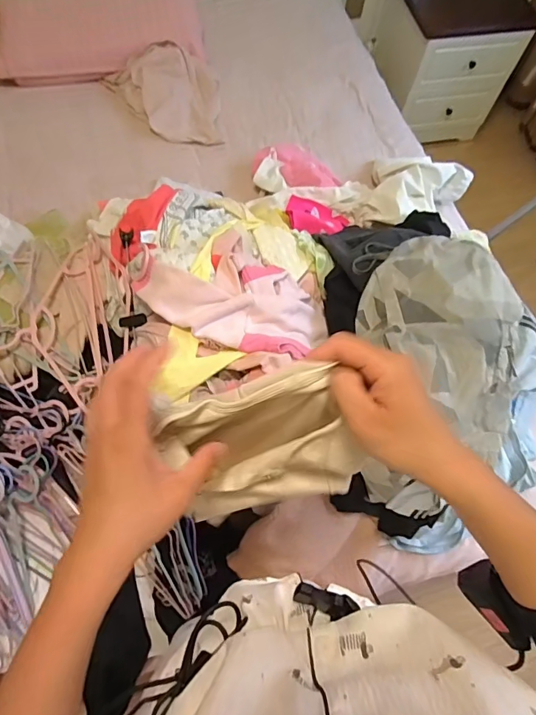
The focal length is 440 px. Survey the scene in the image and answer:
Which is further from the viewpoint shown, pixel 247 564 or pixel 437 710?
pixel 247 564

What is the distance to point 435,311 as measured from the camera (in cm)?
77.1

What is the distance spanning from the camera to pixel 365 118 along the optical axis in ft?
4.699

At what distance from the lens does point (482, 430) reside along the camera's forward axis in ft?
2.503

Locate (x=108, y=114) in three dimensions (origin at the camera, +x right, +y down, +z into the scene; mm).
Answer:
(-486, -737, 1375)

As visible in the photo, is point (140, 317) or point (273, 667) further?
point (140, 317)

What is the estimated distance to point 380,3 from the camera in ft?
6.123

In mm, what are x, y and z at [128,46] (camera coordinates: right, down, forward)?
(-434, -965, 1415)

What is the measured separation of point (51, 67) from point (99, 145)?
317 mm

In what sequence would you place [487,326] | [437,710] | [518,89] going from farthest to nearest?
1. [518,89]
2. [487,326]
3. [437,710]

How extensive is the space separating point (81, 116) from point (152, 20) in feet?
1.263

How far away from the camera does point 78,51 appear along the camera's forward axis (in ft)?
4.640

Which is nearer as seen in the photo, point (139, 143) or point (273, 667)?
point (273, 667)

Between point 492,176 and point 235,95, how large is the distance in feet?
4.341

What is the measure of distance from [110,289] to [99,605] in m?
0.705

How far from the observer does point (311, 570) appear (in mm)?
817

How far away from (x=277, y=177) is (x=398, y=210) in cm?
34.6

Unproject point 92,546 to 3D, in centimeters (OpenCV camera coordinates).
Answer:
(-12.0, 13.0, 29.7)

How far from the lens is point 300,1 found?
166.8cm

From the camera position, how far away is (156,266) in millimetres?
754

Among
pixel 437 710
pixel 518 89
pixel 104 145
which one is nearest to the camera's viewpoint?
pixel 437 710

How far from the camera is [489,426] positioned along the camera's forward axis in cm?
77.8

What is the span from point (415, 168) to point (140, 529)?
1.207 m
